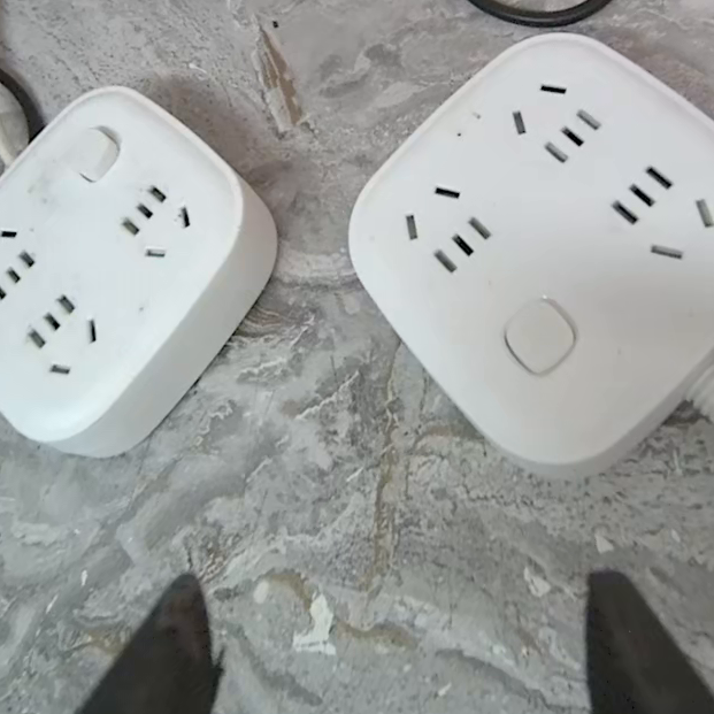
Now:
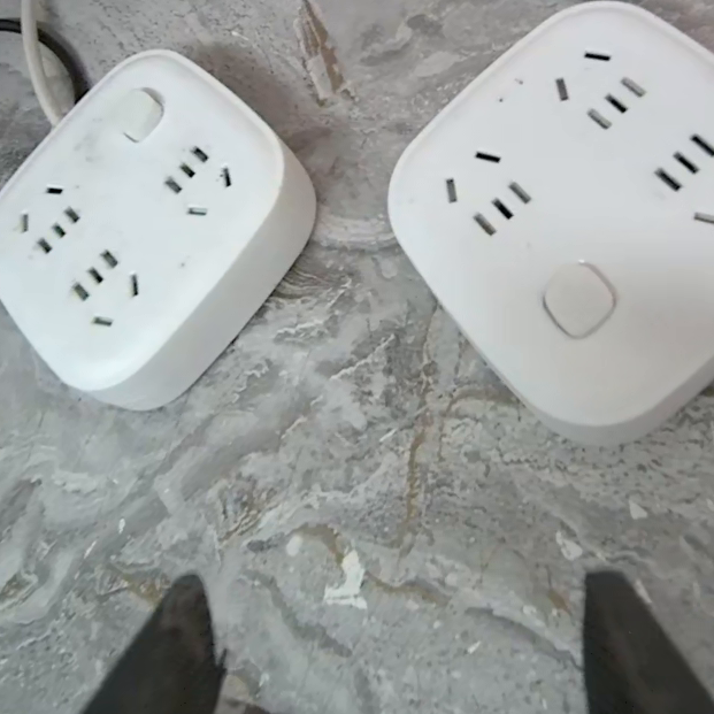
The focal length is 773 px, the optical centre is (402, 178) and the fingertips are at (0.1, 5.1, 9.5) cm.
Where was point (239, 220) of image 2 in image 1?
[199, 260]
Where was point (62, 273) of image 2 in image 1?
[17, 319]
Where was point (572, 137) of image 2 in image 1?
[530, 171]
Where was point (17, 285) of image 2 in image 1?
out of view
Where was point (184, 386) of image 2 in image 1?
[146, 431]
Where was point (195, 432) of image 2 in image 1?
[159, 478]
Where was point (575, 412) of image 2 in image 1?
[539, 449]
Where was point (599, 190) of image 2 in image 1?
[558, 224]
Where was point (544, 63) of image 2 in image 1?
[501, 96]
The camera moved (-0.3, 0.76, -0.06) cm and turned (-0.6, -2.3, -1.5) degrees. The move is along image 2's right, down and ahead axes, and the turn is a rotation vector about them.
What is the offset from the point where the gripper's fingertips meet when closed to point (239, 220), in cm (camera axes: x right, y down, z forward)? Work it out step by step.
Match in image 1: (199, 260)
Lens distortion: small, but non-square pixels can throw off triangulation
Depth by eye: about 23.9 cm
Right of the camera = (x - centre x) * depth / focal length = (239 - 402) * 23.9 / 773 = -5.0 cm
Down from the camera = (y - centre y) * depth / focal length = (220 - 178) * 23.9 / 773 = 1.3 cm
From the fingertips = (right, down, depth) - fingertips = (-5.0, 1.3, 23.9) - (0.1, 5.1, 9.5) = (-5.1, -3.8, 14.4) cm
Is that point where the fingertips would close? no
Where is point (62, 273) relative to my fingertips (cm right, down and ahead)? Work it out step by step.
Match in image 1: (17, 319)
Lens distortion: small, but non-square pixels can throw off triangulation
Depth by eye: about 25.2 cm
Right of the camera: about -11.1 cm
Down from the camera: about 2.9 cm
From the fingertips = (right, down, depth) - fingertips = (-11.1, 2.9, 25.2) - (0.1, 5.1, 9.5) = (-11.2, -2.2, 15.7) cm
Is that point where the fingertips would close? no
